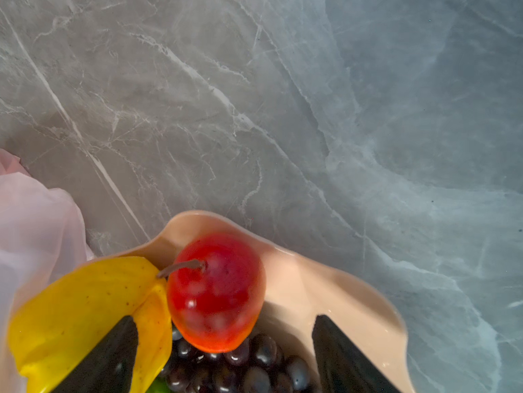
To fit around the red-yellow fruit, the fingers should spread 4.5cm.
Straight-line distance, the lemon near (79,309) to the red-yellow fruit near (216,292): 6.0cm.
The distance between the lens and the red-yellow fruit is 9.6cm.
